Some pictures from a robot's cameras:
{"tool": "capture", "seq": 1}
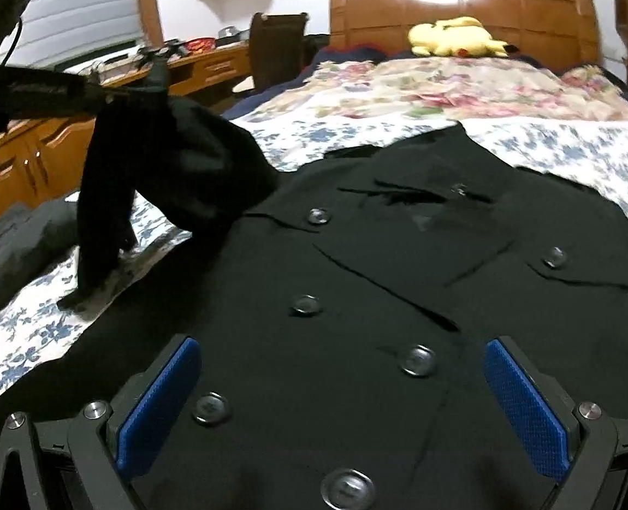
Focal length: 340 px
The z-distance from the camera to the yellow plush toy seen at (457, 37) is 118 centimeters.
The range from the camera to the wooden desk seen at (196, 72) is 140 centimeters.
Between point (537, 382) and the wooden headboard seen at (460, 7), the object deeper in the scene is the wooden headboard seen at (460, 7).
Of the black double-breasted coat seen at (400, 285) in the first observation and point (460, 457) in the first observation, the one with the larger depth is the black double-breasted coat seen at (400, 285) in the first observation.
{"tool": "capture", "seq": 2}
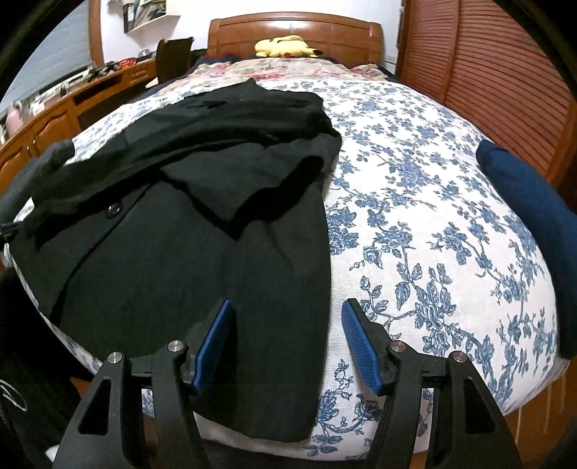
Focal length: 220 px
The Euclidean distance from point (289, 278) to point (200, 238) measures 6 centimeters.
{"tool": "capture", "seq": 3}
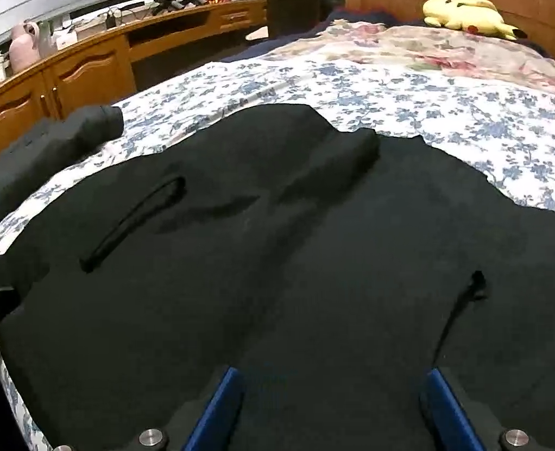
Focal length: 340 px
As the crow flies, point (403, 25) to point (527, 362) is 167 centimeters.
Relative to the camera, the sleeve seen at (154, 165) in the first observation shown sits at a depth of 25 centimeters.
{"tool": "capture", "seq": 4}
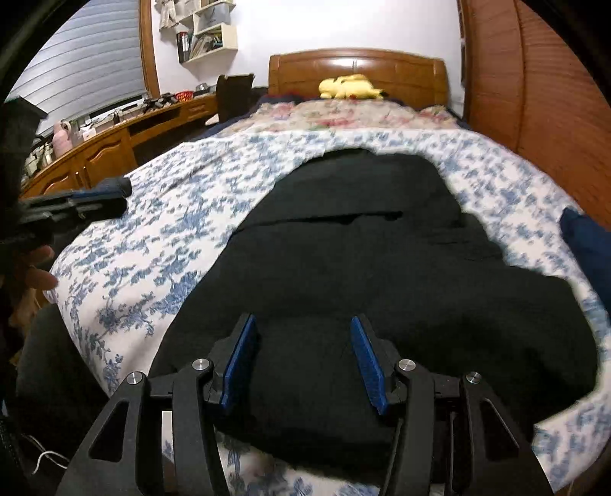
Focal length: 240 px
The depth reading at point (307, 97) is 148 centimeters.
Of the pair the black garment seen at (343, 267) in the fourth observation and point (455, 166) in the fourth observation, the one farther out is point (455, 166) in the fourth observation.
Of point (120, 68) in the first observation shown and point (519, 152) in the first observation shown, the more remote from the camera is point (120, 68) in the first observation shown.
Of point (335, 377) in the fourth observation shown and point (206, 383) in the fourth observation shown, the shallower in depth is point (206, 383) in the fourth observation shown.
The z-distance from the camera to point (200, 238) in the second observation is 14 centimeters.
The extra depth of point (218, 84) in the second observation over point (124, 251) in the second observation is 42 centimeters.
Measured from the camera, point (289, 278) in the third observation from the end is 12 centimeters away.
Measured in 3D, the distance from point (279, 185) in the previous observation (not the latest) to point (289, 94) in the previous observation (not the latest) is 40 centimeters.
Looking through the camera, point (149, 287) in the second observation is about 11 centimeters away.
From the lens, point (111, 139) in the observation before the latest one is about 52 centimeters away.
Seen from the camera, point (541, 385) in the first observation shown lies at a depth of 7 centimeters.
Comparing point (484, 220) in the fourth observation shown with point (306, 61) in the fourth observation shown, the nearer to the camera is point (484, 220) in the fourth observation shown.
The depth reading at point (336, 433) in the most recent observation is 8 centimeters.
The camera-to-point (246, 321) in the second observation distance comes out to 10 centimeters.
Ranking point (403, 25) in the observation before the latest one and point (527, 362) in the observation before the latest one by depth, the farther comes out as point (403, 25) in the observation before the latest one.
